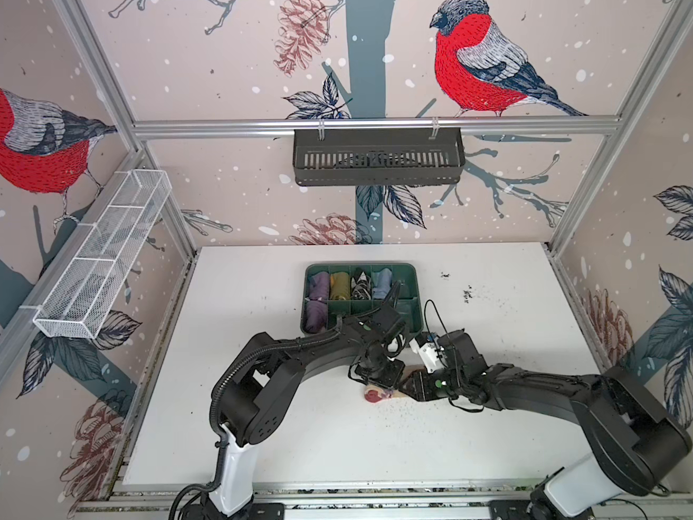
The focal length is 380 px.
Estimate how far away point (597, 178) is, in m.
1.048
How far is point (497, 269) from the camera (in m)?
1.178
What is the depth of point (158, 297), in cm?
115.2
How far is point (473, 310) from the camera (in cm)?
108.2
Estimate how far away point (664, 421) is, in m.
0.471
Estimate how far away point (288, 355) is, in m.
0.540
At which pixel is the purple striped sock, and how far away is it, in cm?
(315, 312), 98.0 cm
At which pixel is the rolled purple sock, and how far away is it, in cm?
(318, 283), 106.0 cm
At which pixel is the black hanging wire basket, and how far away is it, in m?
(432, 160), 0.944 m
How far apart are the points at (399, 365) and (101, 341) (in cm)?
66.6
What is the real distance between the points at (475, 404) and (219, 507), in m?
0.464
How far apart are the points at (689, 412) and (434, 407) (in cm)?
50.1
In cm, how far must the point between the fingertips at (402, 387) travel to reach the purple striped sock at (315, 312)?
28.2
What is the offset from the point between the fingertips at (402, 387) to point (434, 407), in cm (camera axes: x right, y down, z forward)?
7.5, 4.6, -0.4
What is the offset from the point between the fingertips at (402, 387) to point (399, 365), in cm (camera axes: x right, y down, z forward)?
-1.5, -6.6, -7.0
